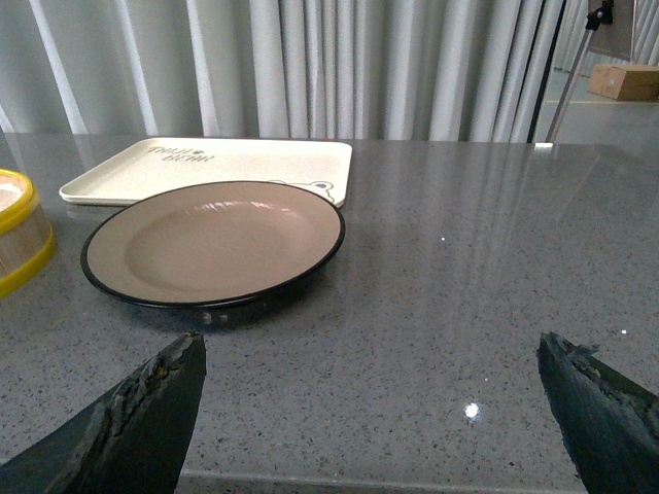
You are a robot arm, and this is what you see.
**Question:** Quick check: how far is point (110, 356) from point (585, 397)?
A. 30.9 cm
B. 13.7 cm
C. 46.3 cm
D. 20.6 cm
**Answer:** A

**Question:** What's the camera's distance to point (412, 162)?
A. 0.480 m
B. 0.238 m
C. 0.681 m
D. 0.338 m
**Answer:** C

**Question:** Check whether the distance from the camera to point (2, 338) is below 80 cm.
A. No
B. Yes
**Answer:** B

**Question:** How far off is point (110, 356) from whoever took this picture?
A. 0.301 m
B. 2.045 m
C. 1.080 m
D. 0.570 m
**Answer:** A

